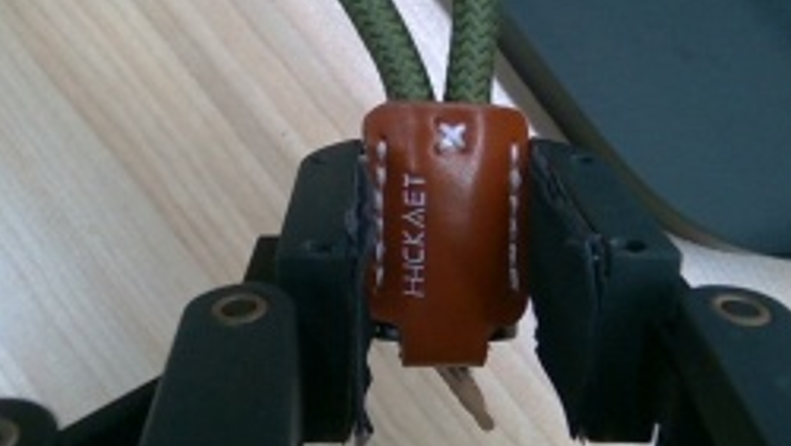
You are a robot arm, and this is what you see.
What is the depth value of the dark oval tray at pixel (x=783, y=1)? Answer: Around 23.6 cm.
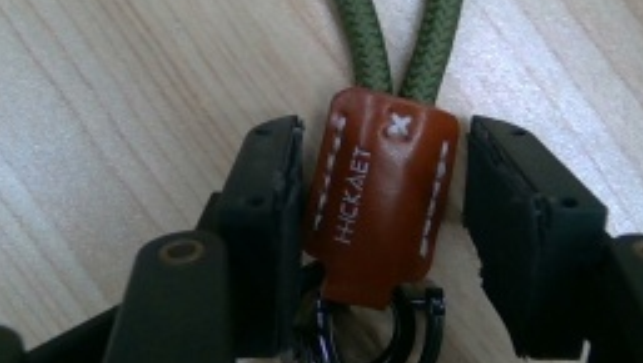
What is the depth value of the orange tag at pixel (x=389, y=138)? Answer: Around 9.7 cm.
